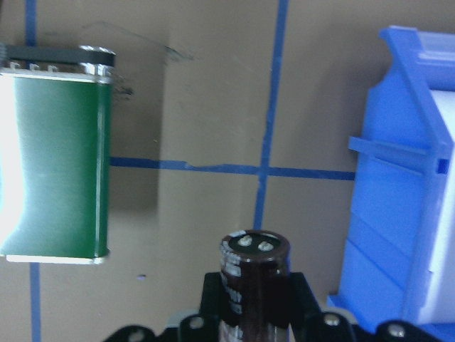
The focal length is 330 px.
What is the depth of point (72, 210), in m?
0.275
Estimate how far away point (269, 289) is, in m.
0.126
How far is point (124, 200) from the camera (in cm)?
34.5
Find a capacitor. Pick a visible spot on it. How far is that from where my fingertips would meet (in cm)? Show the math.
Where the fingertips would meet: pixel (254, 292), depth: about 16.0 cm
Capacitor: pixel (254, 256), depth: about 12.8 cm
Ahead = object depth - fingertip depth = 12.8 - 16.0 = -3.2 cm
Right of the fingertips: about -0.2 cm
Down from the fingertips: about -2.6 cm
Straight-line distance = sqrt(ahead^2 + right^2 + down^2) = sqrt((-3.2)^2 + (-0.2)^2 + (-2.6)^2) = 4.1 cm
